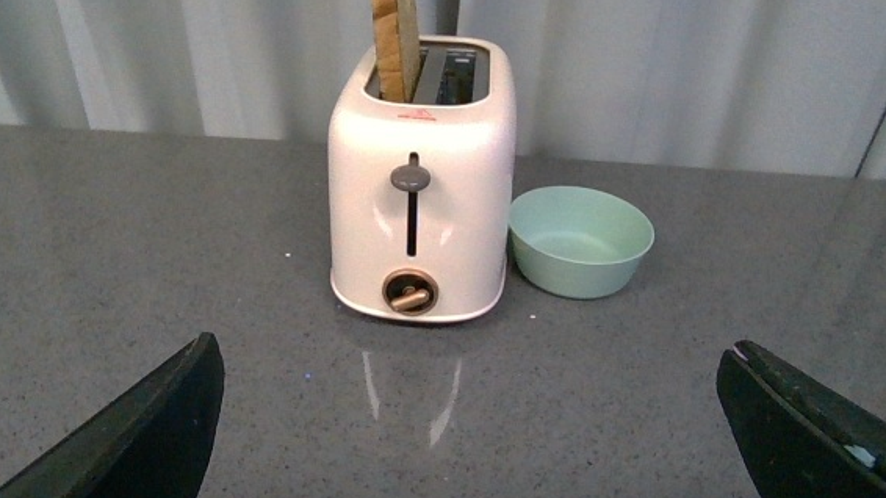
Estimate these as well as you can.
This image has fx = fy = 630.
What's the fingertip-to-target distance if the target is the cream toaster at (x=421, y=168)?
27.8 cm
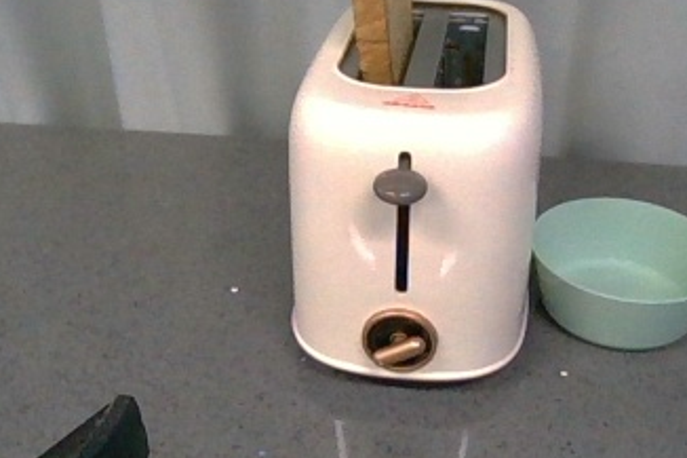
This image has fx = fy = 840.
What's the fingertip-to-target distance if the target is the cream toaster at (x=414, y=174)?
27.9 cm
